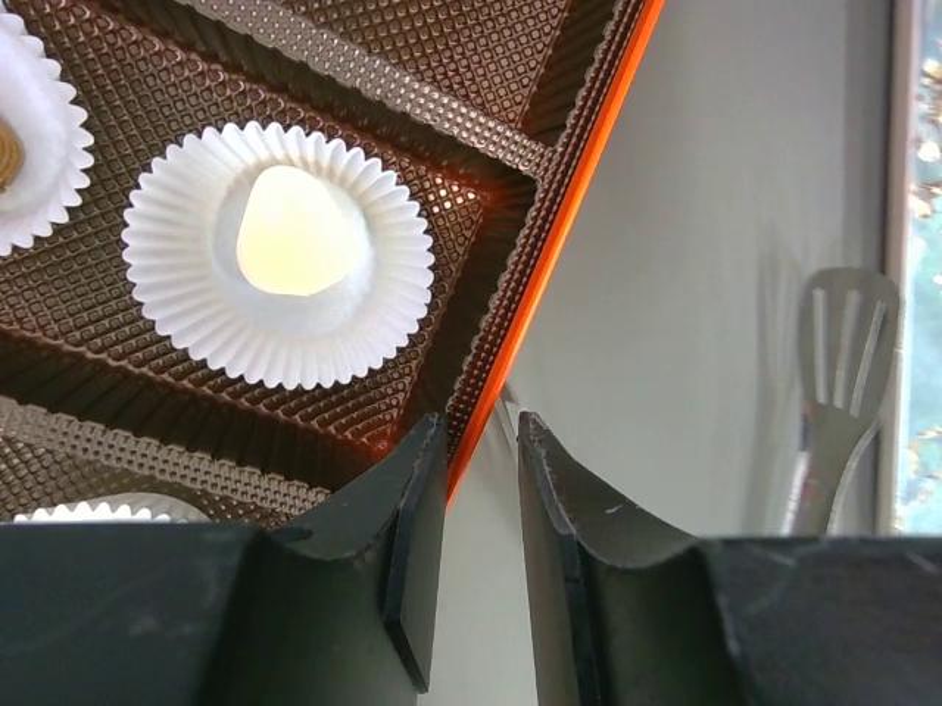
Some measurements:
the white paper cup seen at (328, 337) width (real) (centimetres) ... 8.2
the white paper cup seen at (328, 337) camera range (centimetres) ... 16.9
